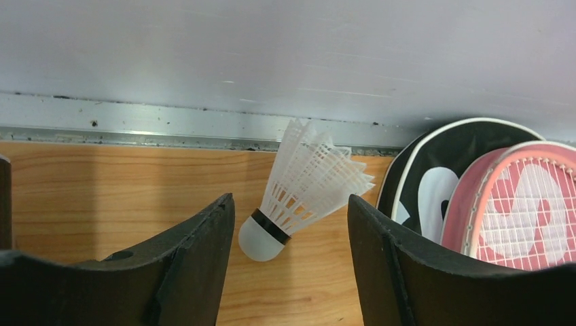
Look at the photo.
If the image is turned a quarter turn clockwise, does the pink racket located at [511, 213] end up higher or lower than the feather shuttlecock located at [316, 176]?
Lower
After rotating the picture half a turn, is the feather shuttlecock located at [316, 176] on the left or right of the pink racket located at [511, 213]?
Right
